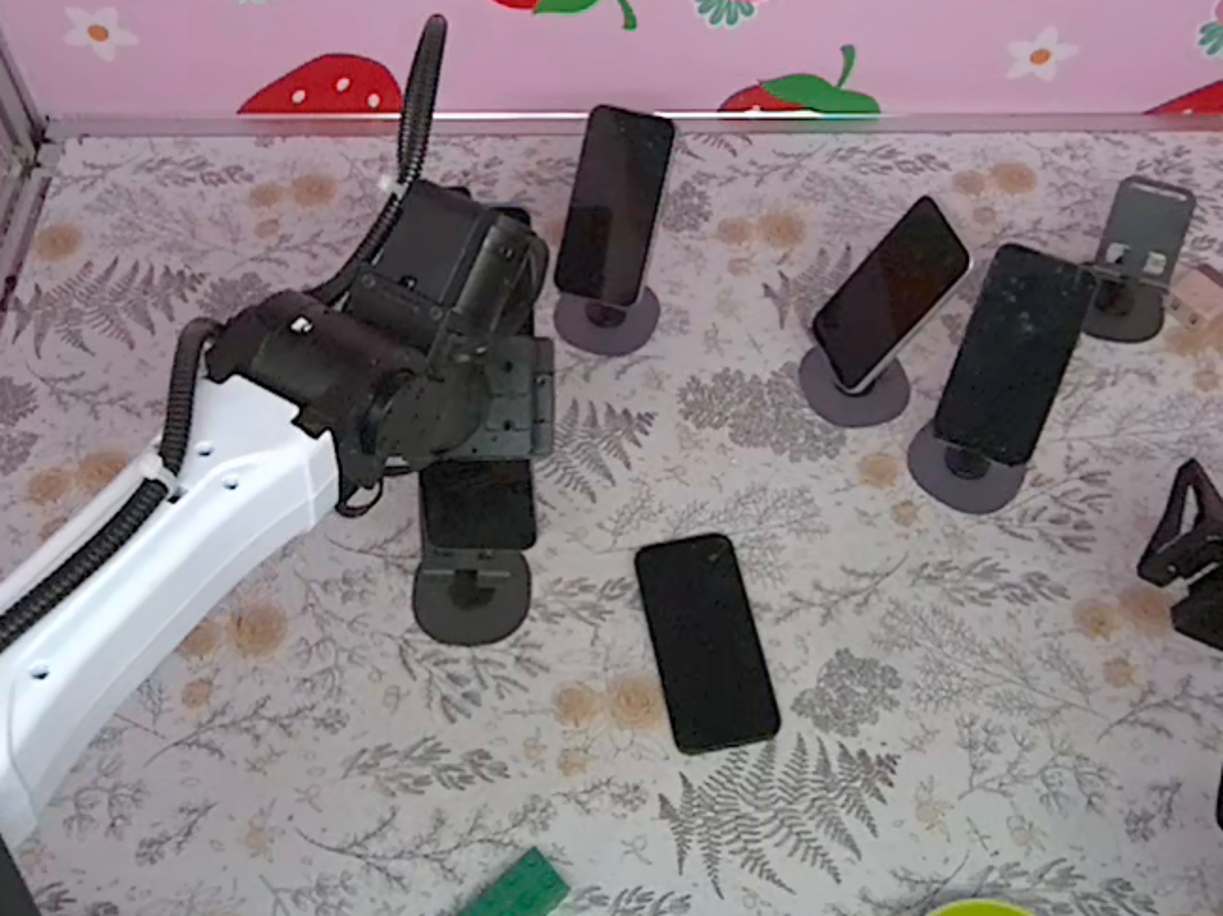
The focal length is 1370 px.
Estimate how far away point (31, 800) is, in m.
0.446
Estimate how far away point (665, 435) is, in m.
1.038
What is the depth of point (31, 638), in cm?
45.7
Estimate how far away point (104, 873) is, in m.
0.837
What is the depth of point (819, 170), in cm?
120.9
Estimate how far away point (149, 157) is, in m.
1.209
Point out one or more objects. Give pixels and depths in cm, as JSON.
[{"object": "black phone on right stand", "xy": [1016, 345], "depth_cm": 93.8}, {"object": "grey centre phone stand", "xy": [847, 410], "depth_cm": 103.9}, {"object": "black phone", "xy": [610, 222], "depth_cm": 113.3}, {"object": "grey round right phone stand", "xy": [979, 484], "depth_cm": 100.3}, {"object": "grey back centre stand", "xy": [601, 326], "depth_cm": 110.1}]
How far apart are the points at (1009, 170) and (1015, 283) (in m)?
0.303
